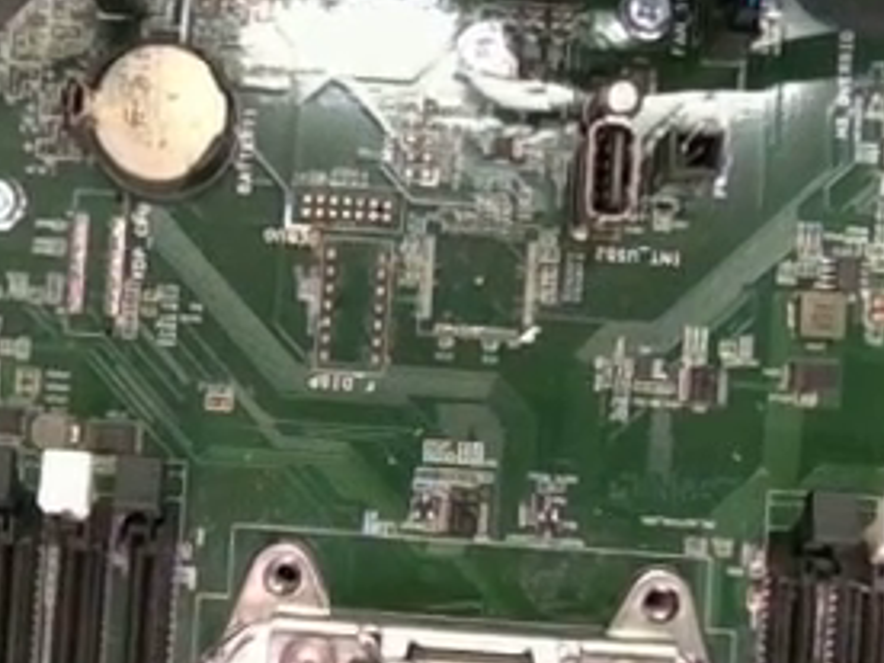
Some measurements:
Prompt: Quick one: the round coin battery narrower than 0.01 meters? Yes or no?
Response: No

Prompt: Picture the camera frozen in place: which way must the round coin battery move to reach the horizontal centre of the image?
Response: Right

